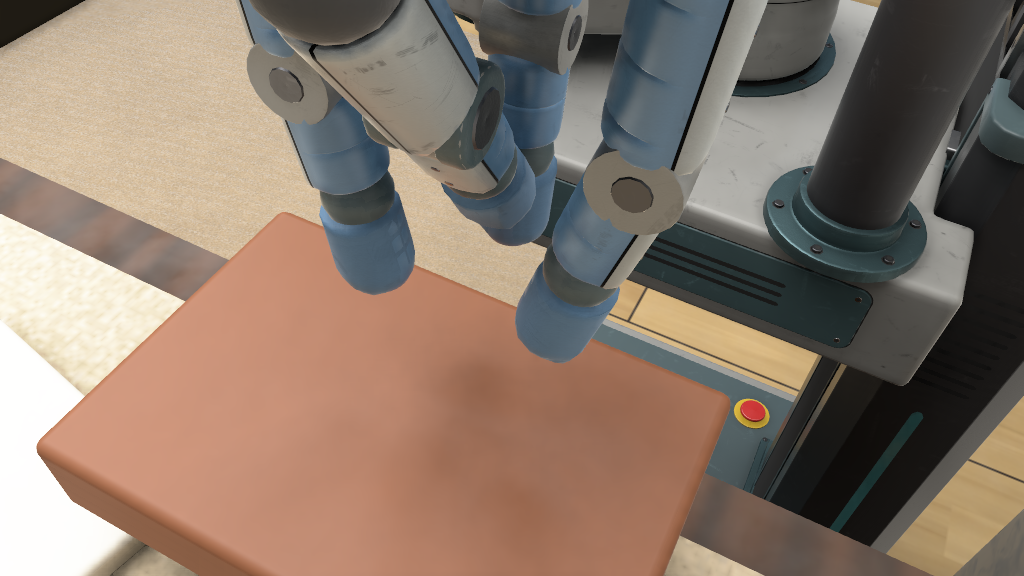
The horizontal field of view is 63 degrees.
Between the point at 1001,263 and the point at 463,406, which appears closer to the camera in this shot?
the point at 463,406

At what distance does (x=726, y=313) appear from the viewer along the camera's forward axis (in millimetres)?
523

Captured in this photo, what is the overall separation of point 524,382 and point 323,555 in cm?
8.1

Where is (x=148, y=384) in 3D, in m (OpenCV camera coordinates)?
(-0.113, 0.030, 0.260)

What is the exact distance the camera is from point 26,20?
206.9 cm

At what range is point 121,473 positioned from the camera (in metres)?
0.239

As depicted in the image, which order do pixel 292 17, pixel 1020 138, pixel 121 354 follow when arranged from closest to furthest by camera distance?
pixel 292 17, pixel 121 354, pixel 1020 138

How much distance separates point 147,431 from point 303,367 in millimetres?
49

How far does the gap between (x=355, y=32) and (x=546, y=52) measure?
9.4 cm

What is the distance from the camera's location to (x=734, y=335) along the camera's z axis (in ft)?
5.083

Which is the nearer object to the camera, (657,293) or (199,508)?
(199,508)

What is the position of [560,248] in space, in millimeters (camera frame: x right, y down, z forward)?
(11, -9, 186)

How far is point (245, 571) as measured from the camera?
22.4 cm

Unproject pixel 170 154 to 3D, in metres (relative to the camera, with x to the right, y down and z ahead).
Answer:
(-0.737, -0.288, 1.796)

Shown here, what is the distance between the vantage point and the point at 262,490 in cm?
23.7

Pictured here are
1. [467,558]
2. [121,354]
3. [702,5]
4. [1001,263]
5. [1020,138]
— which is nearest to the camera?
[702,5]

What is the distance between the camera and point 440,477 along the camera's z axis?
242mm

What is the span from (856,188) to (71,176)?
67.49 inches

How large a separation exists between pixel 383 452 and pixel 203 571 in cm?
6.3

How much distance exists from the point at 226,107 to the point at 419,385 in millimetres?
1823

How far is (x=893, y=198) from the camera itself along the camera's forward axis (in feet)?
1.405

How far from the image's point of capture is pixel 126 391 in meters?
0.257

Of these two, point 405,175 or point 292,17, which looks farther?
point 405,175
